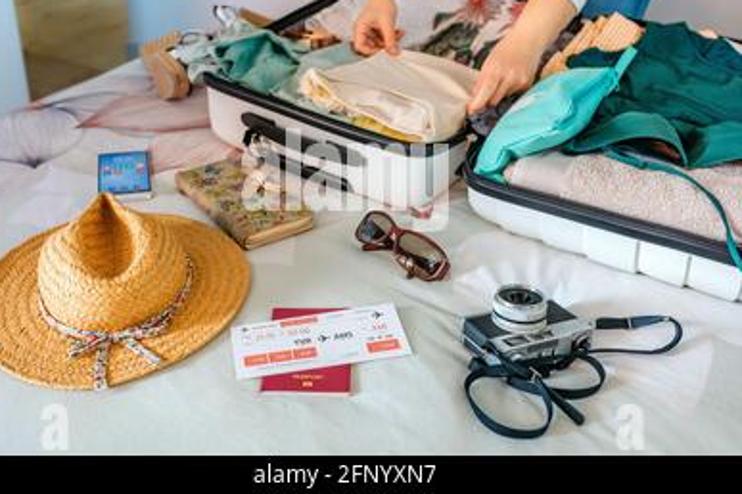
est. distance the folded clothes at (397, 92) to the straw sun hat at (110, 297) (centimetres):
52
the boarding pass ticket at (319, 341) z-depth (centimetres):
151
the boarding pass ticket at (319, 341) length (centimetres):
20
